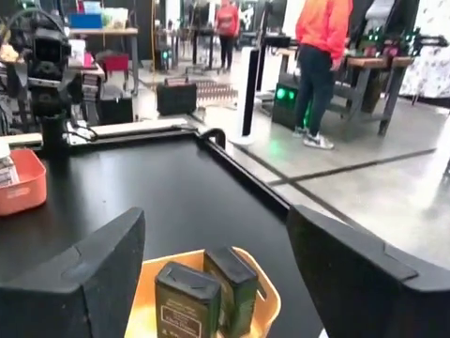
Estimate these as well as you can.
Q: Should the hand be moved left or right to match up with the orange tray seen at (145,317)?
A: left
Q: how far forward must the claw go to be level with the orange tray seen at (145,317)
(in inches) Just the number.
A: 7.0
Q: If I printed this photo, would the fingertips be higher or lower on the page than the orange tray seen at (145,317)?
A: higher
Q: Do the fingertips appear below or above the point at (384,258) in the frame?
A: above
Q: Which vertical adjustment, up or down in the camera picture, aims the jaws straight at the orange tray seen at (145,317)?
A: down
